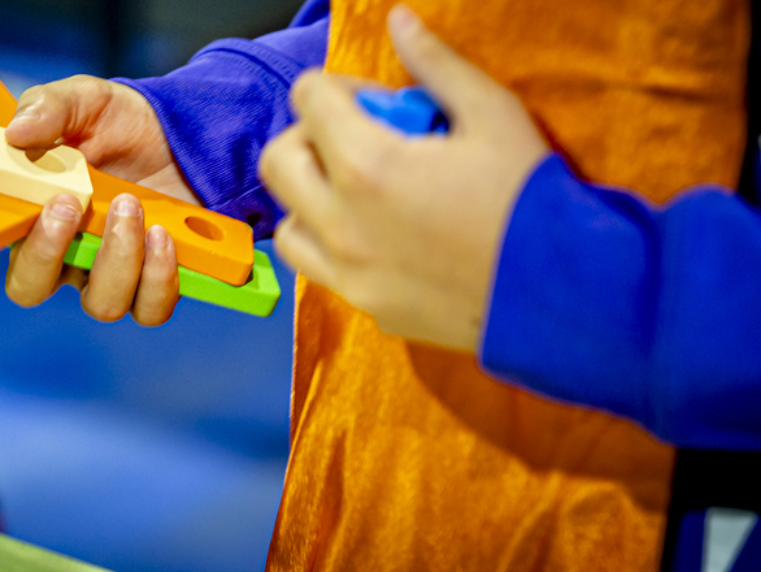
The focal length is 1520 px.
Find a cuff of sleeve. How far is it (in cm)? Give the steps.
Pixel: (575, 295)
Endpoints: (556, 155), (587, 404)
Size in pixels = √((587 - 556)² + (404 - 155)²) = 251 px
Actual size ≈ 7.3 cm
Depth = focal length · actual size / size in pixels = 1520 · 7.3 / 251 = 44.2 cm
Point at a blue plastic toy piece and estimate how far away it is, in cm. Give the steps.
Pixel: (405, 109)
Endpoints: (357, 96), (447, 122)
Size in pixels = √((447 - 357)² + (122 - 96)²) = 94 px
Actual size ≈ 2.9 cm
Depth = focal length · actual size / size in pixels = 1520 · 2.9 / 94 = 46.9 cm
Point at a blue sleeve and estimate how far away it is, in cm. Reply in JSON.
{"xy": [238, 108], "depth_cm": 59.5}
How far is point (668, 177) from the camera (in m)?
0.478
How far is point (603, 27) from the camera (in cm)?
48.1
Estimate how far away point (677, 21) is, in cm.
47.0
